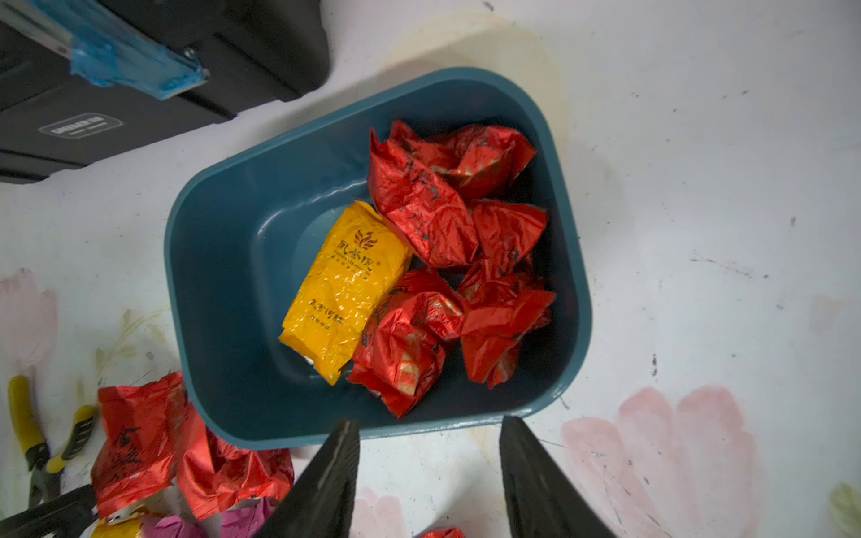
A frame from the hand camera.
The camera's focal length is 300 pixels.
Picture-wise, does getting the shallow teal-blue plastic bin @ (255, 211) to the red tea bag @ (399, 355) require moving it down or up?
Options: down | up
down
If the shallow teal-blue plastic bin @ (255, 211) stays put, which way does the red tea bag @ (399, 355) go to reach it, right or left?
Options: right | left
left
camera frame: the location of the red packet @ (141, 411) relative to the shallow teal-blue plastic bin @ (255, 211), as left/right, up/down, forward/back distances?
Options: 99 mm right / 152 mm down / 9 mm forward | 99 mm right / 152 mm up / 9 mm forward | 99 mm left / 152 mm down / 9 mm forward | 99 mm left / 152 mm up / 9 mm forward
99 mm left / 152 mm down / 9 mm forward
